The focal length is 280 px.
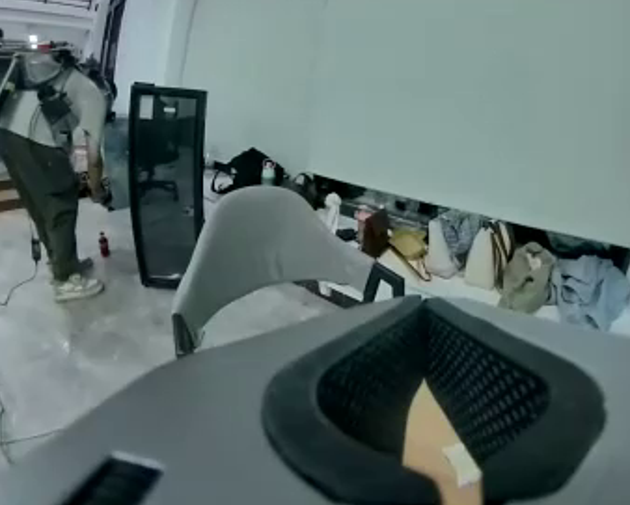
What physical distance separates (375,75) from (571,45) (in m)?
0.913

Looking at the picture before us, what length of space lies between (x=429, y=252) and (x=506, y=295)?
34.5 cm

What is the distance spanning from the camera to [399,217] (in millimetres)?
1460

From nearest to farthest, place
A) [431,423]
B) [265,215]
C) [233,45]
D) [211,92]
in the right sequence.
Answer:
1. [431,423]
2. [265,215]
3. [233,45]
4. [211,92]

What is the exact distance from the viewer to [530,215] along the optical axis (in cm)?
92.9

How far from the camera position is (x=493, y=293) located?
978mm

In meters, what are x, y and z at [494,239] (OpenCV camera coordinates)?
(0.669, -0.017, 0.941)

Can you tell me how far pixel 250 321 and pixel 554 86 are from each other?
68.03 inches

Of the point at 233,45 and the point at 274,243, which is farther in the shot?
the point at 233,45

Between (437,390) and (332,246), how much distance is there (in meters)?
0.725

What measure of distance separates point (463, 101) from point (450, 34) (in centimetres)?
31.9

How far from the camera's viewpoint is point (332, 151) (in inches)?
58.60

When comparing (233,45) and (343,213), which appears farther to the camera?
(233,45)

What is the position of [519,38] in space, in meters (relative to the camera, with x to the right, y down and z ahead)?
(0.752, -0.818, 0.678)

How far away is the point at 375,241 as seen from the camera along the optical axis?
1.251m

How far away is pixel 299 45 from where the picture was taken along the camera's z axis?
1437 mm

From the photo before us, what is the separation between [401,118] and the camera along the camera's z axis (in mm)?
1153

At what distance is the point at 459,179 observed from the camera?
1077 mm

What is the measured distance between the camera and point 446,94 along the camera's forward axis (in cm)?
97.1

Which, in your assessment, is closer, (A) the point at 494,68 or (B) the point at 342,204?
(A) the point at 494,68

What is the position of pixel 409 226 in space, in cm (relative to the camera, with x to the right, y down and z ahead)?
(45.6, -11.7, 135.8)

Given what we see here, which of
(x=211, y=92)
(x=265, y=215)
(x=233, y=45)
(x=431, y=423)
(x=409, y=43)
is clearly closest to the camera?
(x=431, y=423)

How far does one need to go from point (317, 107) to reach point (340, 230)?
2.295 feet
